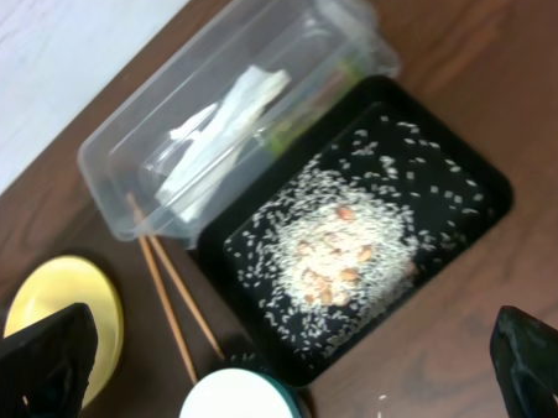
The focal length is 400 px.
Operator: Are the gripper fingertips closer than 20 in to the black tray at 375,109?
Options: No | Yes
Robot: Yes
